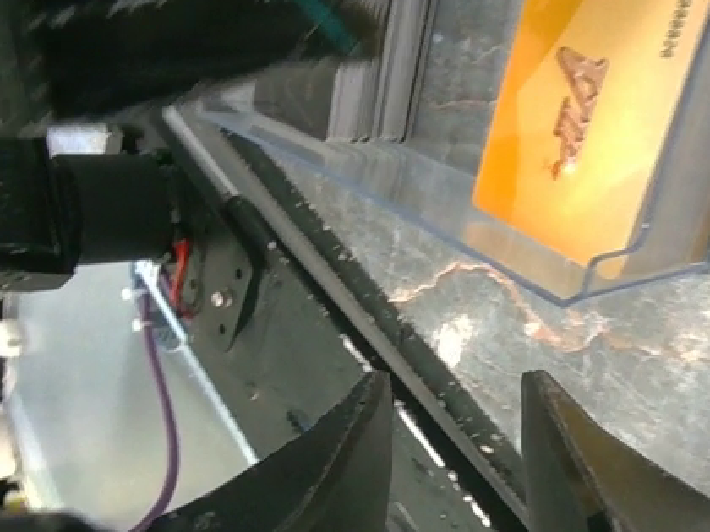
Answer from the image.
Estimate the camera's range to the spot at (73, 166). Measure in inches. 16.3 in
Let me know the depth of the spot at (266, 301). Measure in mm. 396 mm
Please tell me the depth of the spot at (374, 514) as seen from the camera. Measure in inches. 4.4 in
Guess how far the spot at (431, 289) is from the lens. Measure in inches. 11.6 in
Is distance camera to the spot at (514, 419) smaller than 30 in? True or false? true
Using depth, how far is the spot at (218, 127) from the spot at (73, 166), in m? 0.078 m
